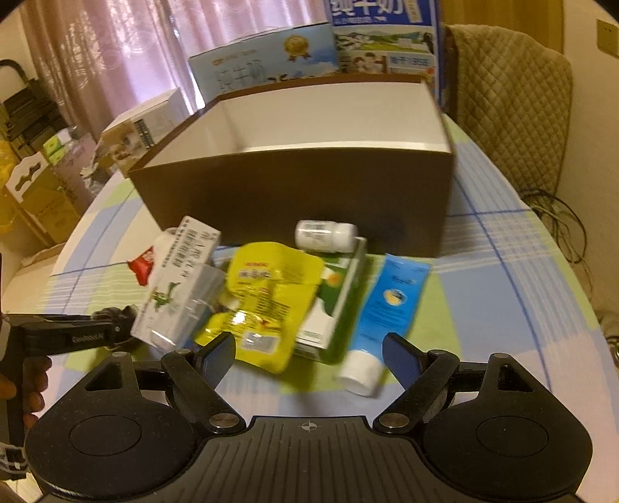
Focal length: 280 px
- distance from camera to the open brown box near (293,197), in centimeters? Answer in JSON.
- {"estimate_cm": 25.1}
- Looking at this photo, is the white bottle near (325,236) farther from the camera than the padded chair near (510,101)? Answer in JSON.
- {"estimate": false}
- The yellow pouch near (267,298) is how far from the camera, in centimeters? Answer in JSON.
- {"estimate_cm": 21.8}
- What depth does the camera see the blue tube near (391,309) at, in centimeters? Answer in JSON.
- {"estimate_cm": 22.9}
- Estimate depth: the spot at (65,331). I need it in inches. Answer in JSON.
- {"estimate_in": 6.6}
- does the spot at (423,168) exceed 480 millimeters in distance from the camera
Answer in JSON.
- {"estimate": false}
